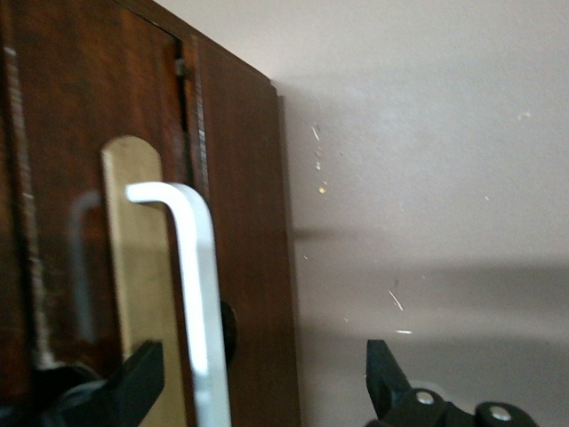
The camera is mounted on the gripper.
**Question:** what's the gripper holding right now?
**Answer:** nothing

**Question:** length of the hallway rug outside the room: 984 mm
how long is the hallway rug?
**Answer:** the hallway rug is 984 mm long.

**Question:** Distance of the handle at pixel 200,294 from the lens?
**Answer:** 13.2cm.

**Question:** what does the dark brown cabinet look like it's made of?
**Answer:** it looks like it's made of wood.

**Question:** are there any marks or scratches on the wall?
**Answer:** yes, there are a few

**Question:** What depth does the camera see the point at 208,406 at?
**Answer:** 13.4cm.

